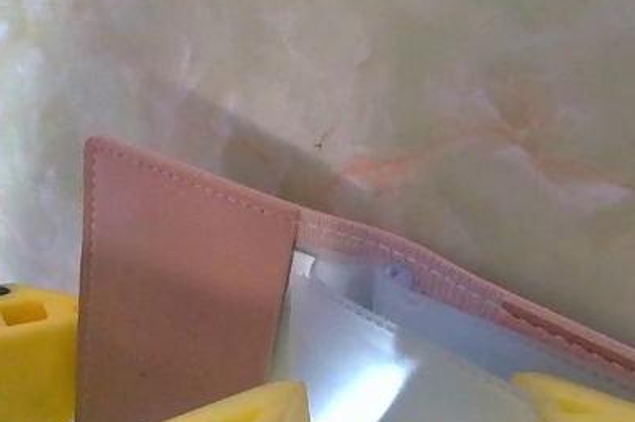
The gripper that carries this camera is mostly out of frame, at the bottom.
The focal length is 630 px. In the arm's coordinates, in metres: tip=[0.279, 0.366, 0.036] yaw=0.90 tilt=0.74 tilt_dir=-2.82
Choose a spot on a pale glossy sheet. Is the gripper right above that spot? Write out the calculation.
Pale glossy sheet: at (360, 386)
Where the gripper would land: (464, 372)
Gap right in the image ≈ -0.021 m
Gap up in the image ≈ -0.007 m
Image right, in the arm's axes = (cos(yaw), sin(yaw)) = (cos(0.90), sin(0.90)) = (0.622, 0.783)
Image up, in the arm's axes = (-sin(yaw), cos(yaw)) = (-0.783, 0.622)
Move = gap right * image right + gap up * image up = -0.021 * (0.622, 0.783) + (-0.007) * (-0.783, 0.622) = (-0.008, -0.021) m
Target = tip + move = (0.279, 0.366) + (-0.008, -0.021) = (0.271, 0.345) m
Length of the move = sqrt((-0.008)^2 + (-0.021)^2) = 0.022 m
Lined up (within 0.02 m)? 0.022 >= 0.02, so no
